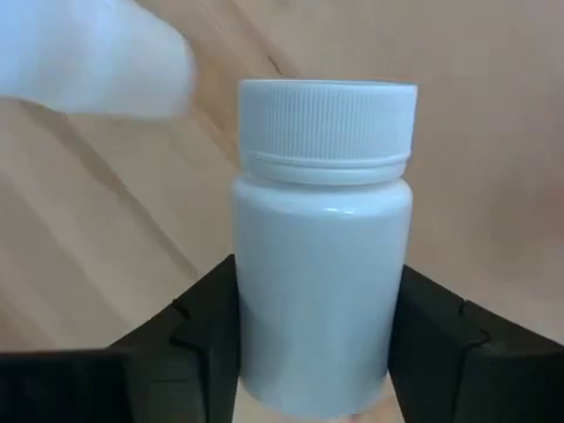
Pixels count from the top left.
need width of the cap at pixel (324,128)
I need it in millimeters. 17
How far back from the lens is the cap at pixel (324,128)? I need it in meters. 0.063
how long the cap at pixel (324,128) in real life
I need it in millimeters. 32
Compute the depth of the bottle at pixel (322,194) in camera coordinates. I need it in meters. 0.066
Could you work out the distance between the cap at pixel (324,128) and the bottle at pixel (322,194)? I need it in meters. 0.011
